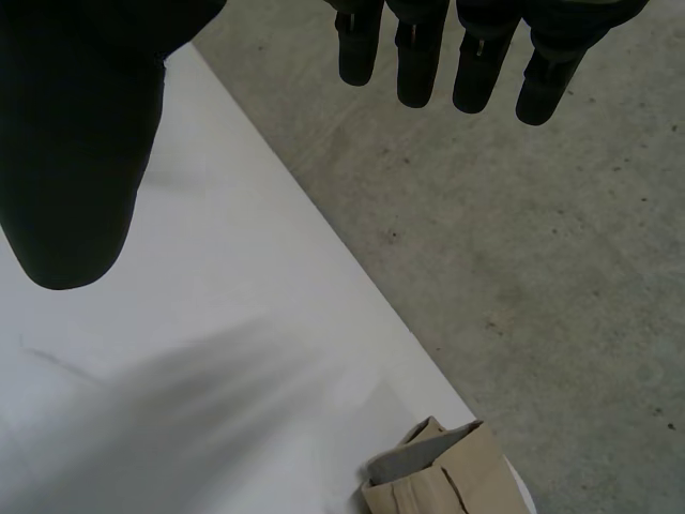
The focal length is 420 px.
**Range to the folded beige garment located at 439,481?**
29.7 centimeters.

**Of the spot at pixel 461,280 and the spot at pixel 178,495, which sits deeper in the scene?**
The spot at pixel 461,280.

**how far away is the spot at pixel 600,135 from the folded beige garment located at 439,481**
49.5 centimeters.

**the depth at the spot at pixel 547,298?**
59.7 centimeters.

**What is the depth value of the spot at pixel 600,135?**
55.5 centimeters.

